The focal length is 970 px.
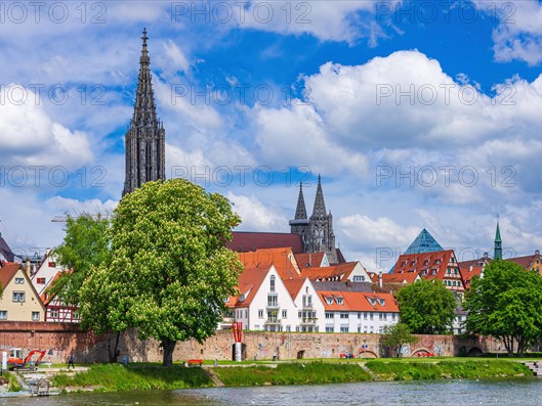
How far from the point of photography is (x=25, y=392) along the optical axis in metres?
64.4

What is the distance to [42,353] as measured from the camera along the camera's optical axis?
7970 centimetres

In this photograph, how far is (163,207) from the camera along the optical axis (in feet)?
242

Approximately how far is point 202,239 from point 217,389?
11.3 m

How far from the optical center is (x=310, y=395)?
222 feet

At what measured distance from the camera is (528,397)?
6799 cm

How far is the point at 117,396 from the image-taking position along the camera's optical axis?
215 feet

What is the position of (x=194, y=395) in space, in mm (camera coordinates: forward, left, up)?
(66315, 5261, -13188)

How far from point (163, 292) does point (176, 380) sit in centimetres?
729

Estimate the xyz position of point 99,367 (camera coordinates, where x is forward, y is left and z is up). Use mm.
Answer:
(72006, 12719, -12263)

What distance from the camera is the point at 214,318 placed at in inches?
2896

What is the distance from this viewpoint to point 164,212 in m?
73.4

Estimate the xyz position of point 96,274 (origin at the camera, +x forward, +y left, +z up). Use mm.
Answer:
(74069, 13319, -5485)

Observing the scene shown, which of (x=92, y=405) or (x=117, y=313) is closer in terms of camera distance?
(x=92, y=405)

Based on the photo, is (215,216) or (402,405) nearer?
(402,405)

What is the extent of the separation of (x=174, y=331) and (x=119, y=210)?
1107cm

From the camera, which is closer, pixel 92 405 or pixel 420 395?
pixel 92 405

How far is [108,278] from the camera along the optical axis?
2855 inches

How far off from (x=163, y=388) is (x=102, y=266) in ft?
35.5

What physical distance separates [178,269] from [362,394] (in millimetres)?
16273

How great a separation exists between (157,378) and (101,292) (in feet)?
25.3
